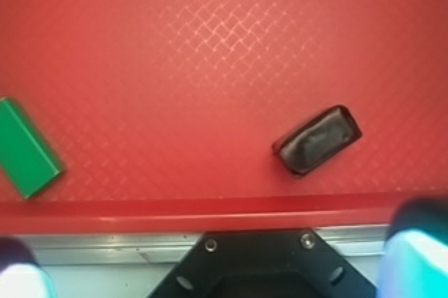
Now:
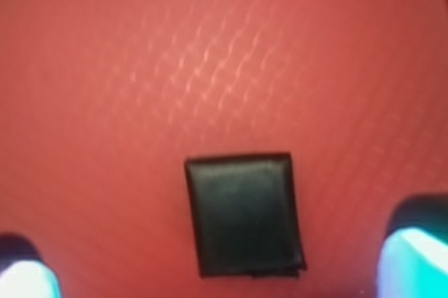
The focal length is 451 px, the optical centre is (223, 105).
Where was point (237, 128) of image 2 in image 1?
[343, 64]
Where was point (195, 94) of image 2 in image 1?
[321, 34]
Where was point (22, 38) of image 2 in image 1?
out of view
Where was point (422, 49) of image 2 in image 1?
out of view
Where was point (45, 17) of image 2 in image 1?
out of view
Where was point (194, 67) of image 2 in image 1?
[324, 16]
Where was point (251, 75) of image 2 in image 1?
[360, 32]
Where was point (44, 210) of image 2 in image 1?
[202, 83]
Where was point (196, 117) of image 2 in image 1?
[319, 49]
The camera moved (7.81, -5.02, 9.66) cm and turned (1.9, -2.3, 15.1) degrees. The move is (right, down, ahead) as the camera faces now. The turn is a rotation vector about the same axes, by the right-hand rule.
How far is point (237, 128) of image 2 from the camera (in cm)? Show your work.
Match in image 1: (343, 64)
Lens distortion: small
With the camera's turn undone = (343, 64) rotated by (-1.9, 2.3, -15.1) degrees = (349, 46)
Disparity in x = 349 - 237 = 112 px
Pixels from centre = 349 - 223 = 126 px
Depth = (focal length * move right - pixels from centre * move ahead) / disparity = (451 * 7.81 - 126 * 9.66) / 112 = (3522.31 - 1217.16) / 112 = 2305.15 / 112 = 20.6 cm
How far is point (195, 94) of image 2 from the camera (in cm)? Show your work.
Match in image 1: (321, 34)
Lens distortion: small
With the camera's turn undone = (321, 34) rotated by (-1.9, 2.3, -15.1) degrees = (319, 23)
Disparity in x = 319 - 195 = 124 px
Pixels from centre = 319 - 223 = 96 px
Depth = (focal length * move right - pixels from centre * move ahead) / disparity = (451 * 7.81 - 96 * 9.66) / 124 = (3522.31 - 927.36) / 124 = 2594.95 / 124 = 20.9 cm
